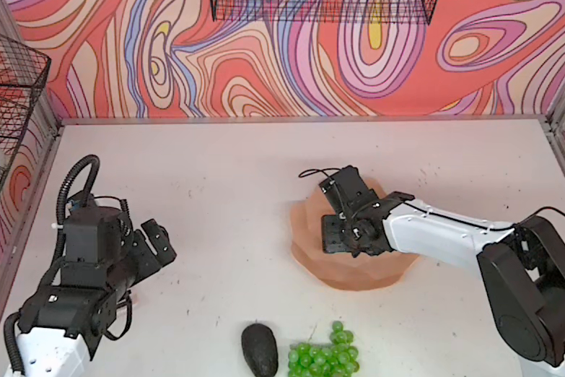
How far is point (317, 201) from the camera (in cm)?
103.6
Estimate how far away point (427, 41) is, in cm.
113.9
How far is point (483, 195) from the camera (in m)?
1.115
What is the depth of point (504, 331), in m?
0.575
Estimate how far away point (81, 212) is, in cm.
62.3
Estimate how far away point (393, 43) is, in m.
1.139
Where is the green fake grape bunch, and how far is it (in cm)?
(314, 370), 80.5 cm
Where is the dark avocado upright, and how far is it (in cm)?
(260, 348), 84.0 cm
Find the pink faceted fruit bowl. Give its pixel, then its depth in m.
(345, 270), 0.982 m
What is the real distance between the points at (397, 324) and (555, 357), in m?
0.392
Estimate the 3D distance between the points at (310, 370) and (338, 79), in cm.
65.4
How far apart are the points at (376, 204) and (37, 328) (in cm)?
45.7
